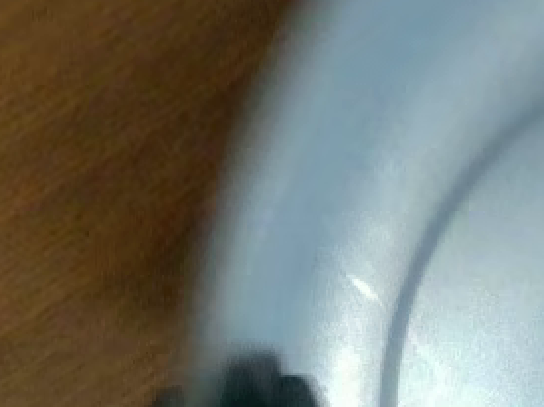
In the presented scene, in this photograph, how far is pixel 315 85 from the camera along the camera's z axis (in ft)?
0.333

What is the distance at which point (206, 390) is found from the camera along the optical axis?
0.330 feet

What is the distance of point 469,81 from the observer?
10.4 cm

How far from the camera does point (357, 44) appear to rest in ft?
0.334

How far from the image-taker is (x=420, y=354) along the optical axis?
10.8cm

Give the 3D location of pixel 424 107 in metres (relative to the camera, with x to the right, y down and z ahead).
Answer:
(0.024, -0.015, 0.103)

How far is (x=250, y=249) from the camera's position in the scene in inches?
4.01

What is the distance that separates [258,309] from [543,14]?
0.212 feet

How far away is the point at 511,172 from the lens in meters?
0.108

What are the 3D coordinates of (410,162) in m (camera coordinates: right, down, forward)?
(0.022, -0.006, 0.104)

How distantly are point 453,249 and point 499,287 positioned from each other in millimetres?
10

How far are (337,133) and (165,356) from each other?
4.4cm

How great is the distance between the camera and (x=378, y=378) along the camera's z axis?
0.349 ft

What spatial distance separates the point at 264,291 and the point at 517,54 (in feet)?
0.180

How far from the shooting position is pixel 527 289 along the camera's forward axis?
0.361ft

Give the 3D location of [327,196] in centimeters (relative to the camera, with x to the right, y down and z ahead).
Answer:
(0.8, -0.1, 10.2)

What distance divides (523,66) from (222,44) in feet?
0.158
